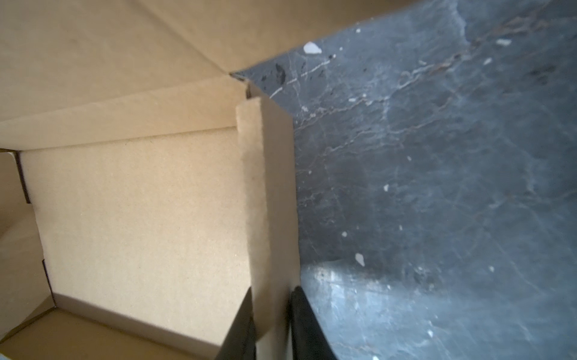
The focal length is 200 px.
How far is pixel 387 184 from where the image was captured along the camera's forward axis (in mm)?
100

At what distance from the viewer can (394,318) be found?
107mm

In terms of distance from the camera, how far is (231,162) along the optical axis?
0.12m

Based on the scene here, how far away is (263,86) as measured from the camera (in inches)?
4.45

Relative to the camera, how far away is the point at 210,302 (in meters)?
0.14

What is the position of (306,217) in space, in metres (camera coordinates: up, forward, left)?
(-0.019, 0.115, -0.017)

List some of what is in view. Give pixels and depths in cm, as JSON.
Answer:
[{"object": "box", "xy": [140, 218], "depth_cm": 15.2}]

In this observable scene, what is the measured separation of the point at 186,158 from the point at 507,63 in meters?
0.16

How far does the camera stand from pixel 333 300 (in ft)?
0.38

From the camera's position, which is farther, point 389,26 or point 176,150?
point 176,150

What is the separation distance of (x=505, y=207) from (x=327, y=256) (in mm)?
80

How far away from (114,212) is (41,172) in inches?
3.87

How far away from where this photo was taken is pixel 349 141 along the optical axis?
0.10 metres

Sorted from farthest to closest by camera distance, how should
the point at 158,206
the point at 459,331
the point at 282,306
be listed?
the point at 158,206, the point at 459,331, the point at 282,306

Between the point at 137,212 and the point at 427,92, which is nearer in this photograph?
the point at 427,92

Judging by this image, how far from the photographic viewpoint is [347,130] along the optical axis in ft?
0.34

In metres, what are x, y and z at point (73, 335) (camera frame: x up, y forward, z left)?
(-0.128, 0.178, 0.179)

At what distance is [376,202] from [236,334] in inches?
3.24
